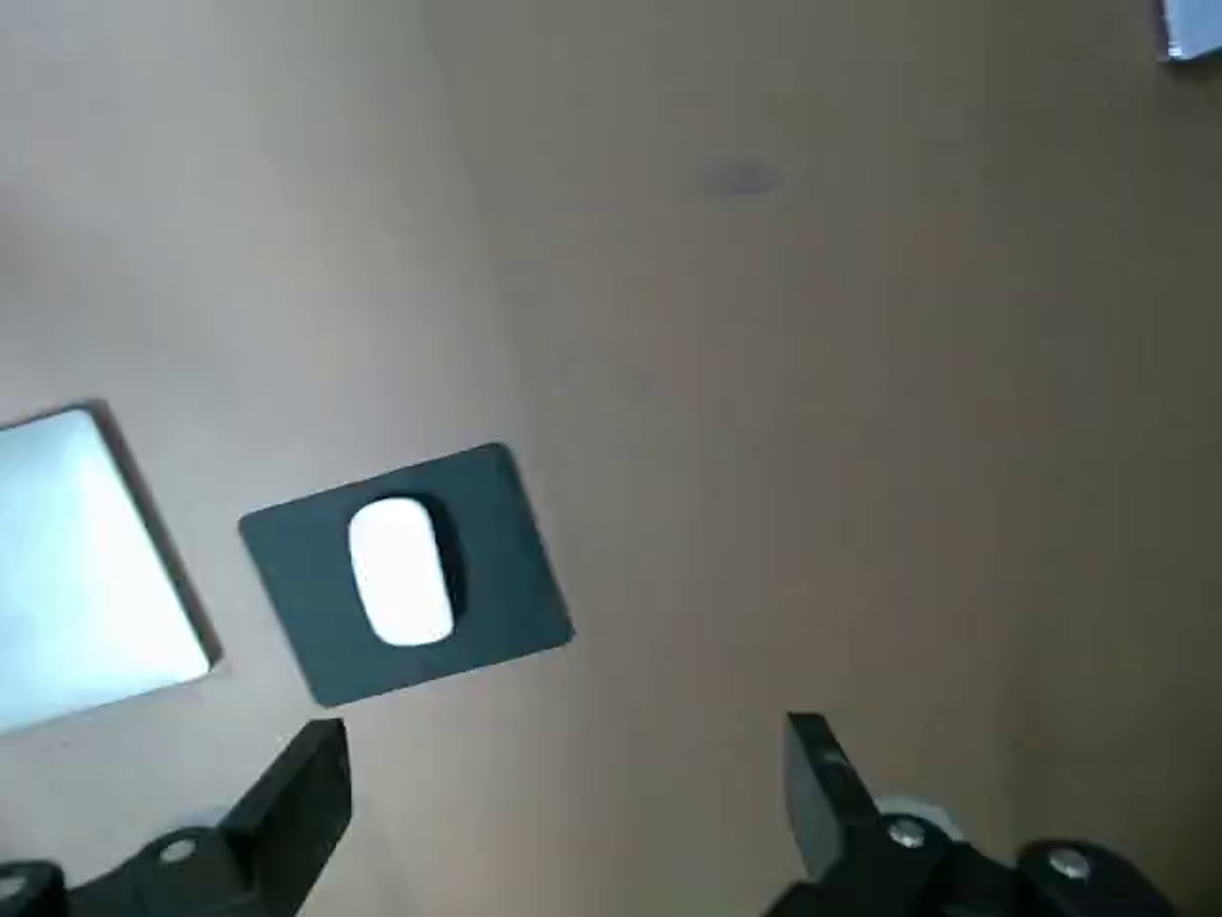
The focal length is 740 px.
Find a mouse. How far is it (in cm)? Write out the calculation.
Position in the image: (392, 535)
Edges: (382, 498), (415, 644)
Size in the image = sqrt((415 - 382)^2 + (644 - 498)^2) = 150 px
Real size: about 11.0 cm
Depth = focal length * real size / size in the image = 740 * 11.0 / 150 = 54.3 cm
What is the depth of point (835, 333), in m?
0.505
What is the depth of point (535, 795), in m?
0.595
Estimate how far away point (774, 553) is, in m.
0.544
